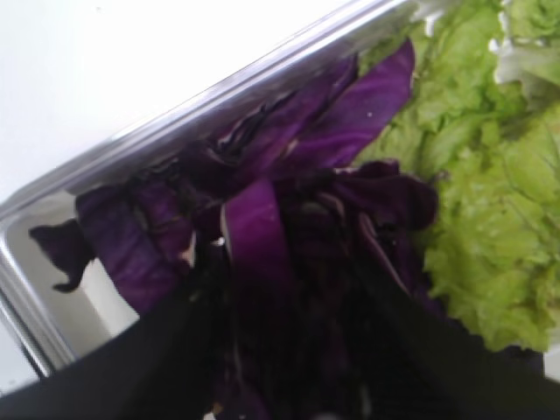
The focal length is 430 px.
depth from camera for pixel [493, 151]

0.117 metres

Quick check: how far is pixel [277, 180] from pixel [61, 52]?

0.084 metres

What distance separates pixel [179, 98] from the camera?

0.141 metres

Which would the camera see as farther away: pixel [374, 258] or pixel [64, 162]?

pixel [64, 162]

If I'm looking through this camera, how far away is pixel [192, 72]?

0.140 metres

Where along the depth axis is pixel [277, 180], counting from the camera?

0.122 metres

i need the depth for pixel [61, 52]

0.141 metres

